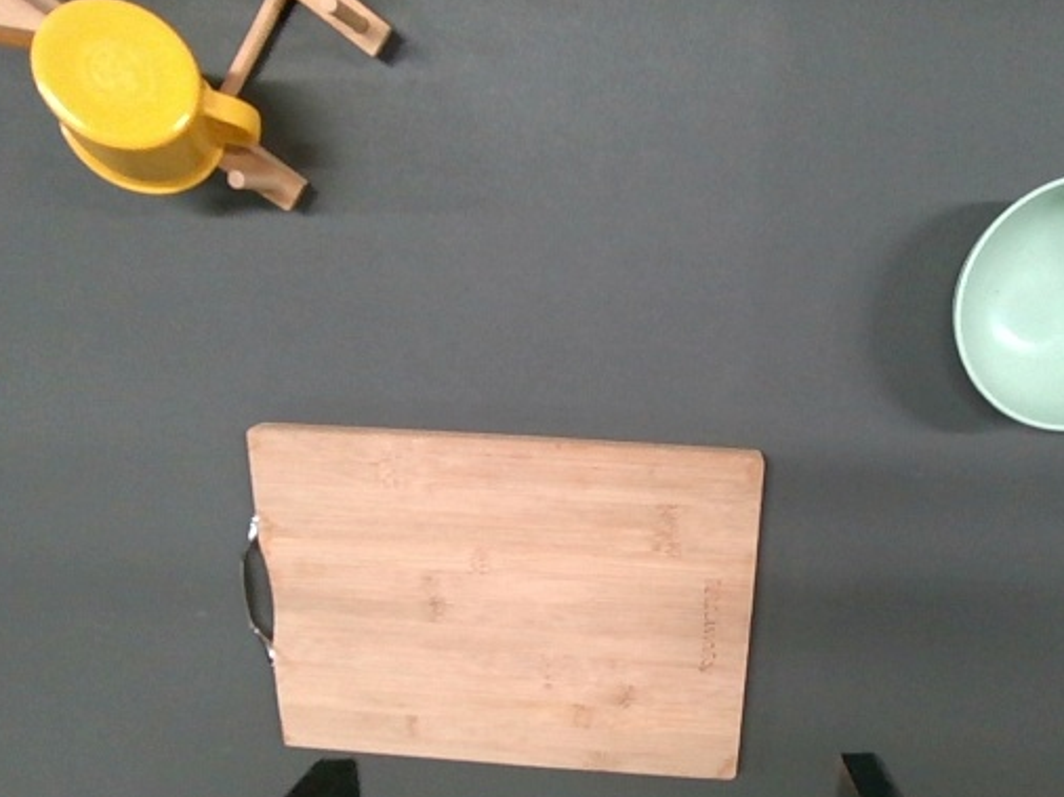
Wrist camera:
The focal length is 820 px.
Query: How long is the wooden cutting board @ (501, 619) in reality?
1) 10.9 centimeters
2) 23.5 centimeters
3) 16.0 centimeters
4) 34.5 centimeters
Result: 4) 34.5 centimeters
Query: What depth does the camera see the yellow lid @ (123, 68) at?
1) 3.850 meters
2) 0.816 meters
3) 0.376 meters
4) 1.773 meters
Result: 3) 0.376 meters
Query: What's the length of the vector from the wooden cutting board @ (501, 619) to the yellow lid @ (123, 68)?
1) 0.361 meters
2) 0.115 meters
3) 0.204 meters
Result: 1) 0.361 meters
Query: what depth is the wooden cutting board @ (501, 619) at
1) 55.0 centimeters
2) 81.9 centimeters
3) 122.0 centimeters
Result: 1) 55.0 centimeters
